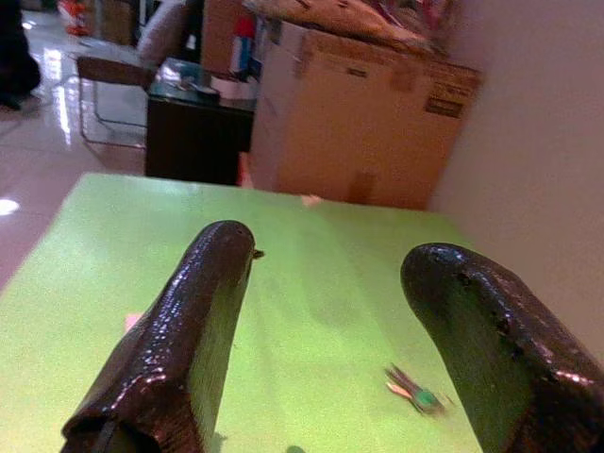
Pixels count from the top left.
Q1. Need to know the nearer one: the surface at (144,270) or the surface at (43,332).
A. the surface at (144,270) B. the surface at (43,332)
A1. B

Q2. Need to know the nearer one: the surface at (380,346) or the surface at (209,433).
A. the surface at (209,433) B. the surface at (380,346)
A2. A

Q3. Need to know the nearer one: the keys at (411,394) or the surface at (176,101).
A. the surface at (176,101) B. the keys at (411,394)
A3. B

Q4. Need to know the nearer one: the surface at (559,327) or the surface at (233,62).
A. the surface at (559,327) B. the surface at (233,62)
A4. A

